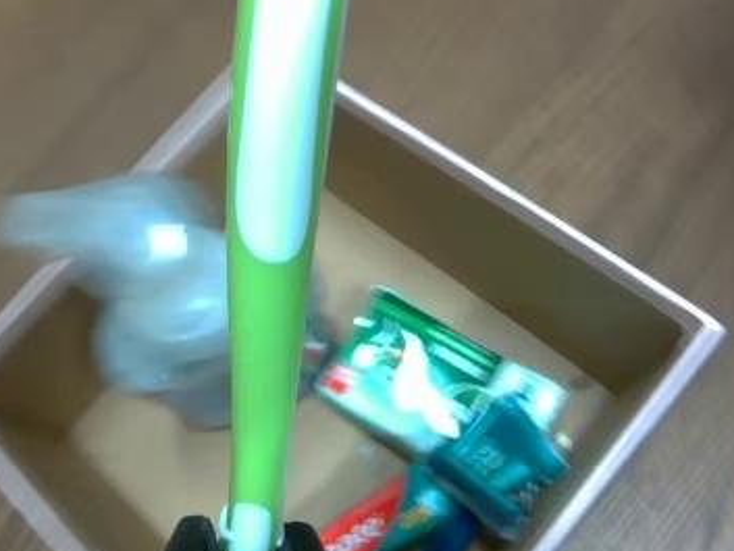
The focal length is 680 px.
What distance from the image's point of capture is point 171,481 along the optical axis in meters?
0.30

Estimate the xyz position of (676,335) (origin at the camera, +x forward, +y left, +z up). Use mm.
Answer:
(227, -95, -19)

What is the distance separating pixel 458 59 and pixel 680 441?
8.56 inches

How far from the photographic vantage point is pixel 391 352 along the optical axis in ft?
0.96

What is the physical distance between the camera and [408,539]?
26.6 centimetres

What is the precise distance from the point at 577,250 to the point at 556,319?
6.2 cm

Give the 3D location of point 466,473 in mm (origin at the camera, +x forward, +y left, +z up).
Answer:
(267, -37, -77)

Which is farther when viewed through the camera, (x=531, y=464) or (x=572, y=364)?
(x=572, y=364)

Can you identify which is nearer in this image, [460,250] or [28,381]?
[28,381]

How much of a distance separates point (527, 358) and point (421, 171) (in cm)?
11.0

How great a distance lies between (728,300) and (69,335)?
0.940 ft

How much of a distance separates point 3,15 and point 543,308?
1.248 ft

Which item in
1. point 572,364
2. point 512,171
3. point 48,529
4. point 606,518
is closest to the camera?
point 48,529

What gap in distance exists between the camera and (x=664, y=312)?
22.4cm

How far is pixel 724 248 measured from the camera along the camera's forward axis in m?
0.33

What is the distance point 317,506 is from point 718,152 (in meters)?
0.25

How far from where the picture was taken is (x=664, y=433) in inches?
12.03

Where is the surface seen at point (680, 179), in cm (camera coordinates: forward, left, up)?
(34.8, -14.5, 4.4)

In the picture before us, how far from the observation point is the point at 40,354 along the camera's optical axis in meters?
0.25

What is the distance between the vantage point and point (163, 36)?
1.312 feet

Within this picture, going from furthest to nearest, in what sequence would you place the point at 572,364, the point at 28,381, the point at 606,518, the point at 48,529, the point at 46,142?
the point at 46,142
the point at 572,364
the point at 606,518
the point at 28,381
the point at 48,529

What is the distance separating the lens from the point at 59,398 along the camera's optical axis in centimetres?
28.3

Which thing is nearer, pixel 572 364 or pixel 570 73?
pixel 572 364
